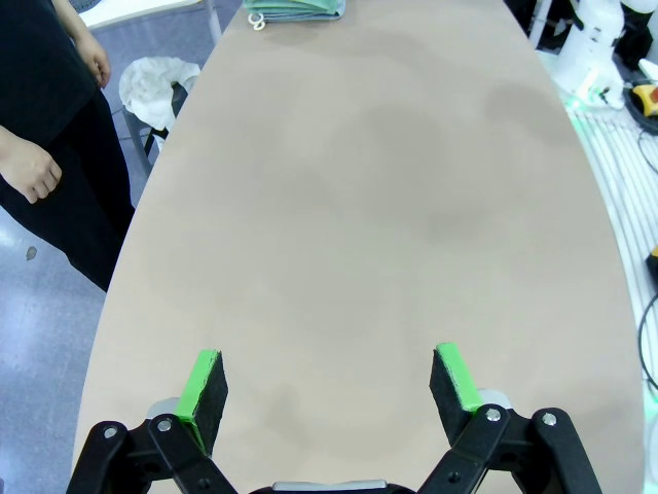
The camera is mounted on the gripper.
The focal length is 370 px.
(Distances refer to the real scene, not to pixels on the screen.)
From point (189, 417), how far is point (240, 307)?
0.267 m

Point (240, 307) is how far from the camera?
0.356 m or so.

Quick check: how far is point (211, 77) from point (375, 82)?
Estimated: 0.262 m.

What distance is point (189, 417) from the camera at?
Maybe 0.092 m.

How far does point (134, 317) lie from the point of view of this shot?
Maybe 0.353 m.

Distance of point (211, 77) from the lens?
Maybe 0.536 m.

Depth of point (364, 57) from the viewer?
Depth: 0.539 m.

